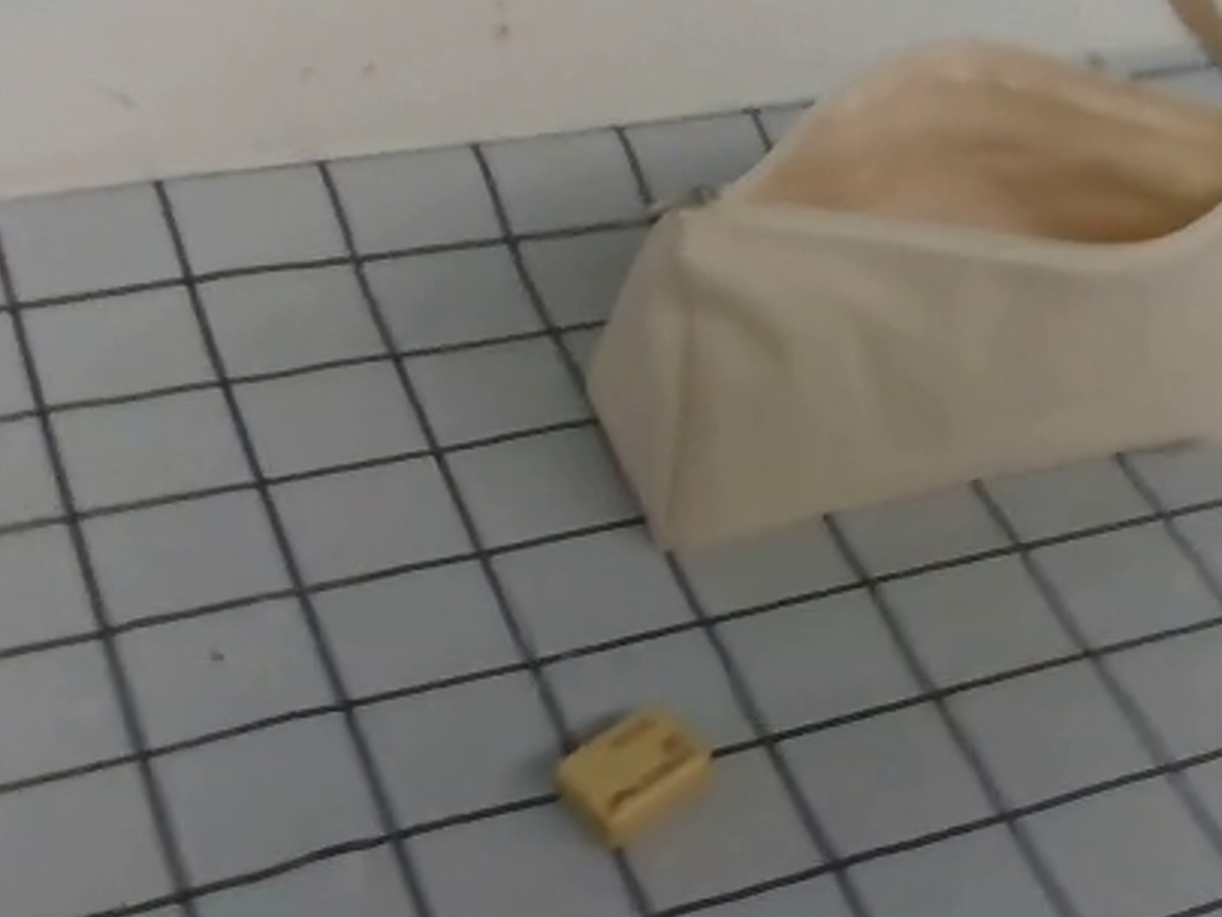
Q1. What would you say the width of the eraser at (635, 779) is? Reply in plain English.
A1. Best guess: 2.7 cm.

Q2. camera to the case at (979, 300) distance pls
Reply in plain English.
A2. Roughly 46.4 cm.

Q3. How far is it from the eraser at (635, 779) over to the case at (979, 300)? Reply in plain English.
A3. roughly 14.9 cm

